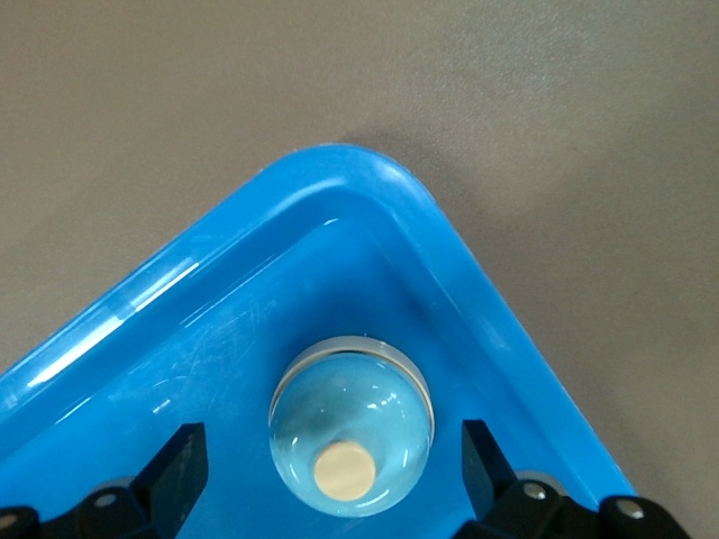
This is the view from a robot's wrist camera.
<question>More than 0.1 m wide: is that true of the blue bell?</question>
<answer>no</answer>
